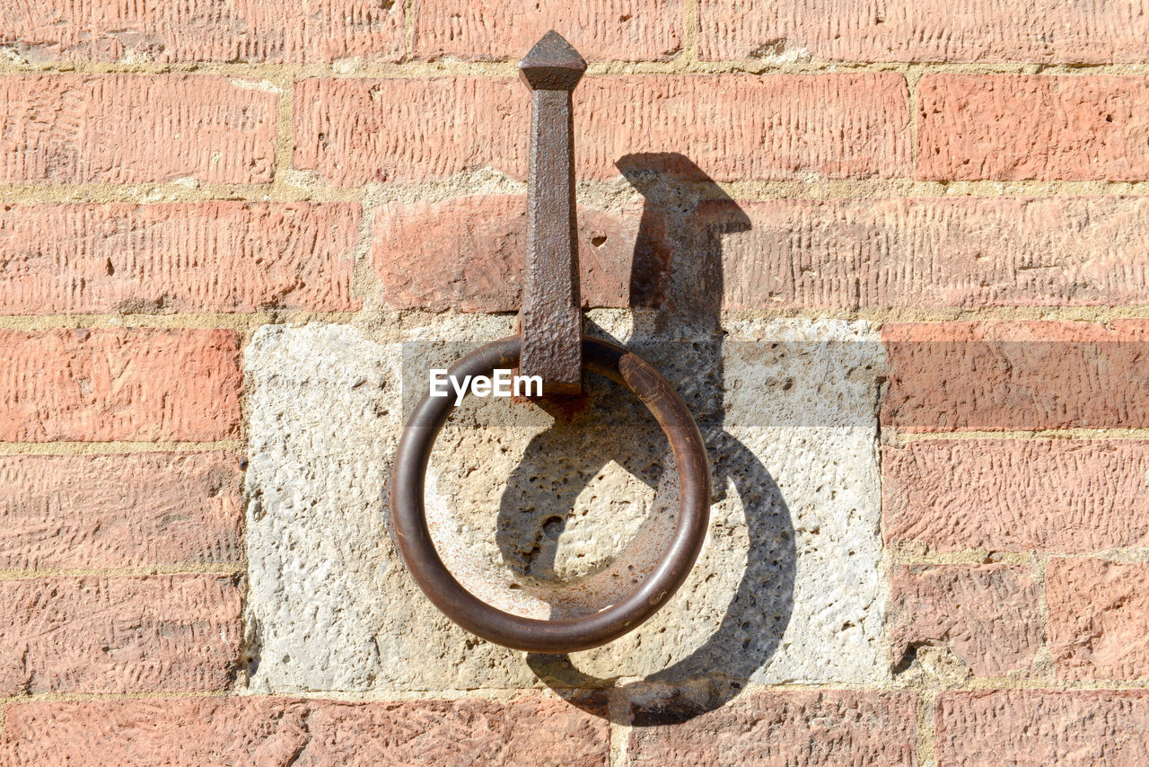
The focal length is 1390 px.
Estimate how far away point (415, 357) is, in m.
0.68
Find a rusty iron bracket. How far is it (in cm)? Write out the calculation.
Position in the image: (553, 220)
Edge pixels: (553, 30), (553, 392)
Size in the image = 392 − 30 = 362 px
True size ≈ 16.5 cm
Depth = focal length × true size ÷ size in the image = 1390 × 16.5 ÷ 362 = 63.4 cm
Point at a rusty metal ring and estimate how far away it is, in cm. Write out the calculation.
Position in the image: (570, 626)
Edge pixels: (402, 554), (708, 462)
Size in the image = √((708 − 402)² + (554 − 462)²) = 320 px
True size ≈ 14.4 cm
Depth = focal length × true size ÷ size in the image = 1390 × 14.4 ÷ 320 = 62.5 cm
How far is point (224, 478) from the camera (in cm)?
67.7
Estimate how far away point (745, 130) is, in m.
0.70
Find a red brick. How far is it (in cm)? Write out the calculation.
Position in the image: (610, 127)
Edge pixels: (293, 127), (905, 123)
Size in the image = √((905 − 293)² + (127 − 123)²) = 612 px
True size ≈ 30.7 cm
Depth = focal length × true size ÷ size in the image = 1390 × 30.7 ÷ 612 = 69.7 cm
